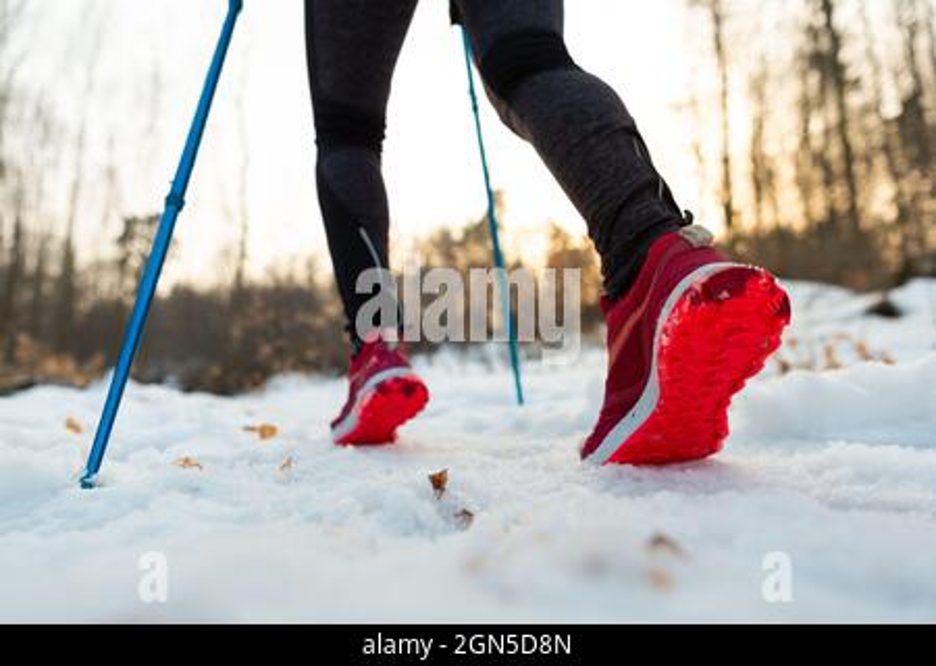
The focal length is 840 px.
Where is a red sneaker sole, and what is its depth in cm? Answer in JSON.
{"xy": [708, 363], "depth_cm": 84.9}
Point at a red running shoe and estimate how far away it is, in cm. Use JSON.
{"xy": [683, 352], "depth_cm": 84.0}
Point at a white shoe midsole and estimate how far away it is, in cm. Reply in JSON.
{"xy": [654, 375], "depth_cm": 86.5}
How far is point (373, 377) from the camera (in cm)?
123.2
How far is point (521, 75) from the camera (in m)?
0.992
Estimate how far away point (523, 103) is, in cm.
98.6
